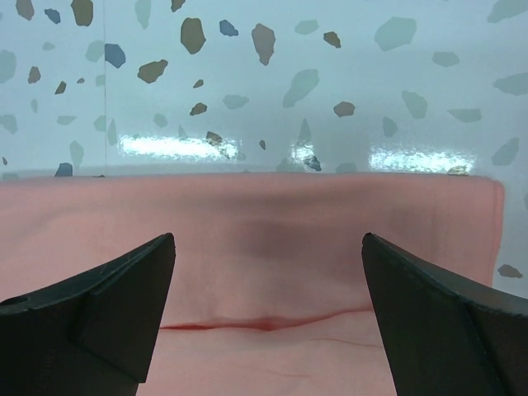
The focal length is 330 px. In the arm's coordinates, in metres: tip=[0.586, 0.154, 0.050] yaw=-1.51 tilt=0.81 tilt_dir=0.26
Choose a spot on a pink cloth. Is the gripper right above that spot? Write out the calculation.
Pink cloth: at (268, 317)
Where the gripper would land: (280, 230)
Error right in the picture ≈ -0.008 m
Error up in the picture ≈ -0.054 m
Picture right, in the arm's axes = (cos(yaw), sin(yaw)) = (cos(-1.51), sin(-1.51)) = (0.061, -0.998)
Picture up, in the arm's axes = (-sin(yaw), cos(yaw)) = (0.998, 0.061)
Move = error right × picture right + error up × picture up = -0.008 × (0.061, -0.998) + (-0.054) × (0.998, 0.061) = (-0.054, 0.005) m
Target = tip + move = (0.586, 0.154) + (-0.054, 0.005) = (0.532, 0.159) m
Length of the move = √((-0.054)² + 0.005²) = 0.054 m
Lined up (within 0.02 m)? 0.054 ≥ 0.02, so no
